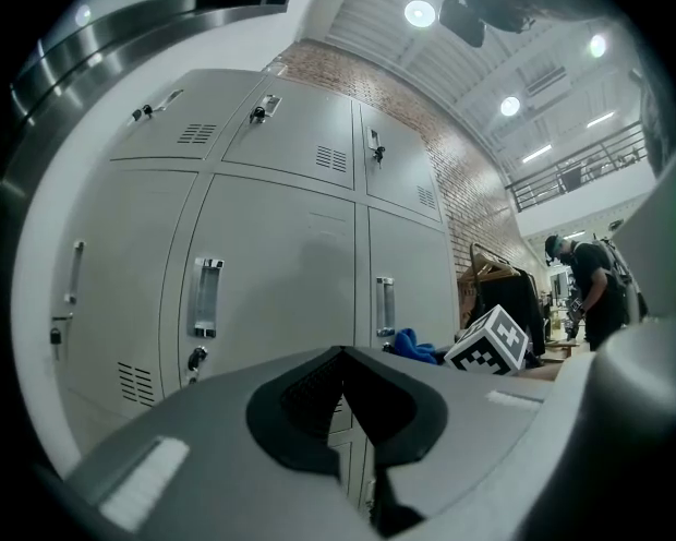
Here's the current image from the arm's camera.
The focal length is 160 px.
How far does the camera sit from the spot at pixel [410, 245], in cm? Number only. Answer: 34.9
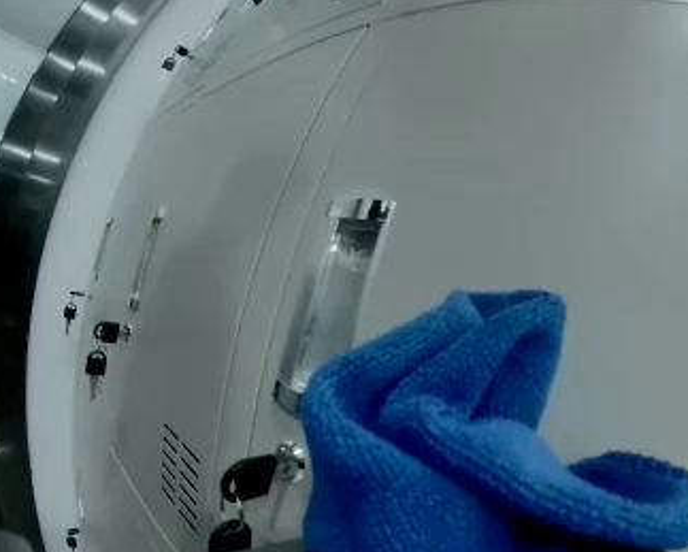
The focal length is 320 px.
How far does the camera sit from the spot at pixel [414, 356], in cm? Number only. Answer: 7.0
